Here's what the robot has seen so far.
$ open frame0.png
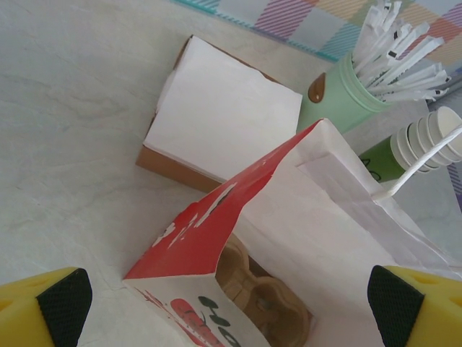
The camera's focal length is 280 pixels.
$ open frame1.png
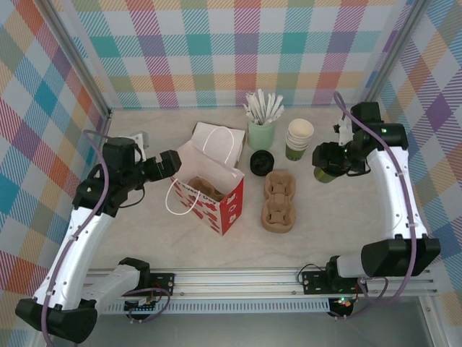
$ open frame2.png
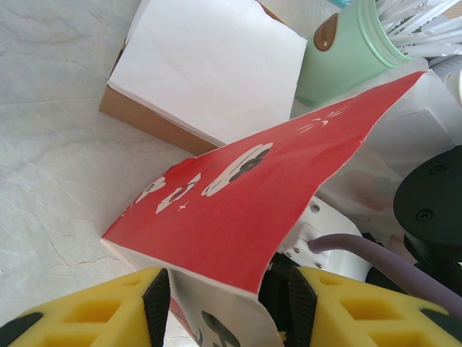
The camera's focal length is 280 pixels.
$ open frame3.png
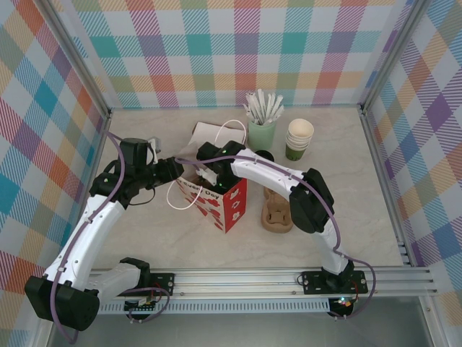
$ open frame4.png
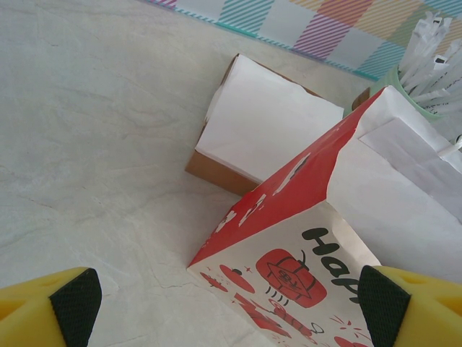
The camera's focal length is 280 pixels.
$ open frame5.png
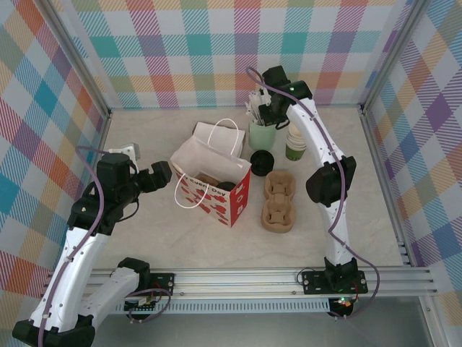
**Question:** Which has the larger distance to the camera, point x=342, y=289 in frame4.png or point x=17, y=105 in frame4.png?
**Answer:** Point x=17, y=105 in frame4.png.

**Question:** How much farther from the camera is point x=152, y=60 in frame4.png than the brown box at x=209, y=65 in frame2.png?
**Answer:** 6.3 inches.

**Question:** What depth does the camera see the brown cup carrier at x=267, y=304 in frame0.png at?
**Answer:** Approximately 13.9 inches.

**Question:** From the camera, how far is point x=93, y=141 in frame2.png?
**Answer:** Approximately 11.3 inches.

